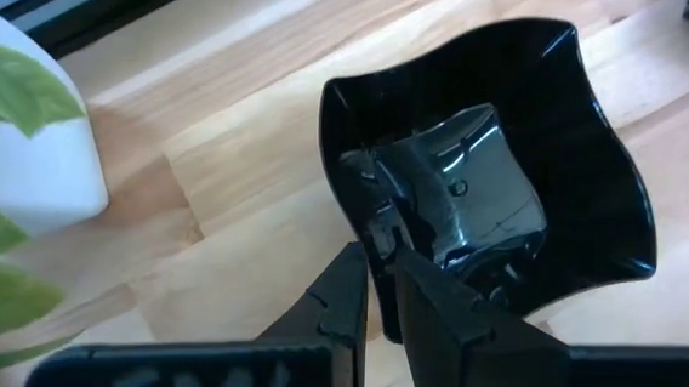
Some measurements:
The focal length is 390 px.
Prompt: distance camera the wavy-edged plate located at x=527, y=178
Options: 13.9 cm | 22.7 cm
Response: 13.9 cm

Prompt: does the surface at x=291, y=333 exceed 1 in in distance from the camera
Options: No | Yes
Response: Yes

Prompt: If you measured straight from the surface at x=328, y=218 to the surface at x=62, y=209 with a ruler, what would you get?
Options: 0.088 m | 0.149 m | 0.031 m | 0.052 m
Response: 0.088 m

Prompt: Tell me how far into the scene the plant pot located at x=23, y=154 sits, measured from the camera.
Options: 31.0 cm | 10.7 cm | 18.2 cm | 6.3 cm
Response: 10.7 cm

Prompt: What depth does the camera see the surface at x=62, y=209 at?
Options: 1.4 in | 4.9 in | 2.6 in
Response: 4.9 in

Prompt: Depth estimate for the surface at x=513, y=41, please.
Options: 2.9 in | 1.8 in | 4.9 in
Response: 4.9 in

